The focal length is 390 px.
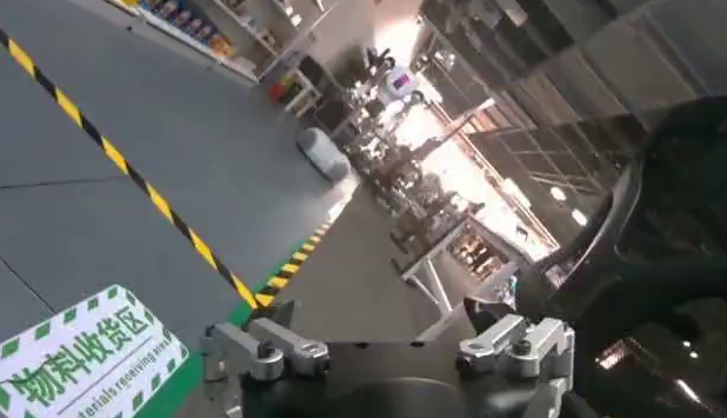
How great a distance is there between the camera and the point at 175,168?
141.3 cm

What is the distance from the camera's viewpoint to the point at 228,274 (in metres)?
1.181

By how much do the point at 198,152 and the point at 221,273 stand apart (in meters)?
0.777

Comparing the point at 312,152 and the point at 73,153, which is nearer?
the point at 73,153

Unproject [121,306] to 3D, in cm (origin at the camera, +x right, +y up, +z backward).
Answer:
(-48.2, -19.4, -76.8)

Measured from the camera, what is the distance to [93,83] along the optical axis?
4.525ft

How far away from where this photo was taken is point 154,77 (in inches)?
78.06

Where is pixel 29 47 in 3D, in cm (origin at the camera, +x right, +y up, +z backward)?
(-103.1, 49.7, -120.4)

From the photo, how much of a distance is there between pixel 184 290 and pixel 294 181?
75.08 inches

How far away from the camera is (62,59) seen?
1.324 metres

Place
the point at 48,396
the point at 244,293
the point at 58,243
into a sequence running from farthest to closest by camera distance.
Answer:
the point at 244,293, the point at 58,243, the point at 48,396

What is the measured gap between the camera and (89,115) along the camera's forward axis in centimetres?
119.5

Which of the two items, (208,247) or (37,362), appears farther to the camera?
(208,247)

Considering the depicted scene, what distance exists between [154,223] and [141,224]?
54 mm

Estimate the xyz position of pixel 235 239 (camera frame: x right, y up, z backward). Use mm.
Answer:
(-459, -110, -1400)

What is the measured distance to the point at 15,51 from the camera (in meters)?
1.131

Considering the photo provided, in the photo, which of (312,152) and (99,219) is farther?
(312,152)

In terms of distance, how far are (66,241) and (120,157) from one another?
0.468 meters

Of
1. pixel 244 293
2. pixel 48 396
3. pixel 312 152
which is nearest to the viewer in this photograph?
pixel 48 396

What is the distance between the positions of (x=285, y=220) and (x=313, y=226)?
0.364m

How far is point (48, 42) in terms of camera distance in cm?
133.2

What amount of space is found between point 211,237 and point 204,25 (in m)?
2.361

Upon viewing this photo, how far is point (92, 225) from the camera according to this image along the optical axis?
34.14 inches
